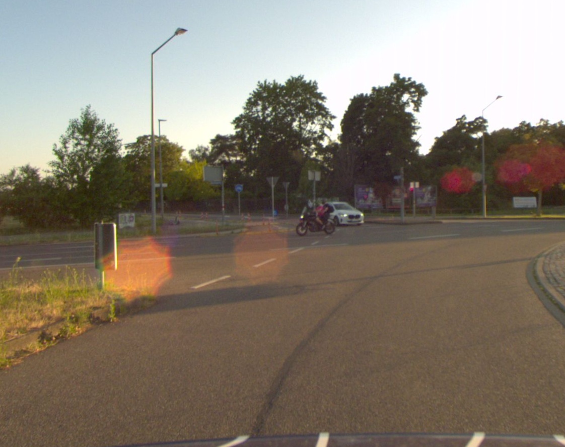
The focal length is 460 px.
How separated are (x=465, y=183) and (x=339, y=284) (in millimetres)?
50418

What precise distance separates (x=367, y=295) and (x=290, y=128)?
59738 millimetres

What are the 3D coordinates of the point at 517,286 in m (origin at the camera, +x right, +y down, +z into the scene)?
(4.34, 1.15, 8.09)

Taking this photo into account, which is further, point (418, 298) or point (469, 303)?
point (418, 298)

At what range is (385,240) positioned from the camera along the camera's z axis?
18273mm

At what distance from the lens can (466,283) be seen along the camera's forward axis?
8498 millimetres

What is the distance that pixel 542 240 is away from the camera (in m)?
16.1

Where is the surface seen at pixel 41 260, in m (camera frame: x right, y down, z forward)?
(-7.59, 1.16, 15.48)

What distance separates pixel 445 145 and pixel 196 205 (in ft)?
136

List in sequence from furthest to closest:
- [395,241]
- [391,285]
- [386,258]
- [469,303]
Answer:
1. [395,241]
2. [386,258]
3. [391,285]
4. [469,303]

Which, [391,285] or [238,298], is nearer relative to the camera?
[238,298]

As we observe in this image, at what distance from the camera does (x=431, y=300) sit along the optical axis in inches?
286

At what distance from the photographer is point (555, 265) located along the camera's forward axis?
9.86m

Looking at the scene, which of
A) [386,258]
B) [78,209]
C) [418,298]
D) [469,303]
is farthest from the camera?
[78,209]

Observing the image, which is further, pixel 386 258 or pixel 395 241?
pixel 395 241

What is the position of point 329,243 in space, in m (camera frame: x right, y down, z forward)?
(1.91, 0.78, 17.86)

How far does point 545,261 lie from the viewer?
10.6 metres

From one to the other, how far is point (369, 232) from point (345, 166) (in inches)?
1128

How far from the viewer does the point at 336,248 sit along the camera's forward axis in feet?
52.7

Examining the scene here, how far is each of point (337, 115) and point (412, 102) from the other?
73.4 feet

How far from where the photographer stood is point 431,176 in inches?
2480

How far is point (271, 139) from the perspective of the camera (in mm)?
66343

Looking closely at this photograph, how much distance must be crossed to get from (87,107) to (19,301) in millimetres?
25094
